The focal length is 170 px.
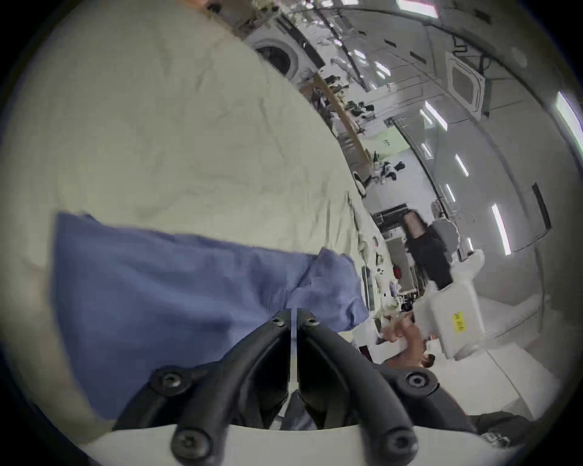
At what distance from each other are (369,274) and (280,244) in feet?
1.623

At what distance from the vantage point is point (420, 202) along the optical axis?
4.738m

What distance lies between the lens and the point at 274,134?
1.130 ft

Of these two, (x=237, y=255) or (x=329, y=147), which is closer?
(x=237, y=255)

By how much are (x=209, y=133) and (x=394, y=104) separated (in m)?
7.648

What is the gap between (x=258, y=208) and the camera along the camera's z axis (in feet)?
0.791

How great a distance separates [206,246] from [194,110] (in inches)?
7.51

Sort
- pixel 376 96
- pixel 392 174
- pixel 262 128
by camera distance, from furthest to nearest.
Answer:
pixel 376 96, pixel 392 174, pixel 262 128

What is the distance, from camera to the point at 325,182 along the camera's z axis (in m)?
0.520

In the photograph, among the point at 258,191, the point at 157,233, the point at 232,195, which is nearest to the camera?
the point at 157,233

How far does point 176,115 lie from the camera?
149 millimetres

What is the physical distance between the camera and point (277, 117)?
0.389 metres

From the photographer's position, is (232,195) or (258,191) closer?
(232,195)

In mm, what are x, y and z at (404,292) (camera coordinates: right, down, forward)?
(2277, 1189, 2908)

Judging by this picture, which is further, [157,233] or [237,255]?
[237,255]

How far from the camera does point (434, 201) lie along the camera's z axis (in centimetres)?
487.5

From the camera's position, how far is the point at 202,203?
0.168 metres

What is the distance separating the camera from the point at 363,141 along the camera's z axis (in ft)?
15.442

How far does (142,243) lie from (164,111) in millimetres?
160

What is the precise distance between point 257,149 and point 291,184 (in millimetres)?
100

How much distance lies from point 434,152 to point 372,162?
13.103ft

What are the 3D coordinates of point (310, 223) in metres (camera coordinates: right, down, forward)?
(0.040, -0.021, 0.361)

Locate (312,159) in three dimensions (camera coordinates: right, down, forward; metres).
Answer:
(0.062, -0.223, 0.491)
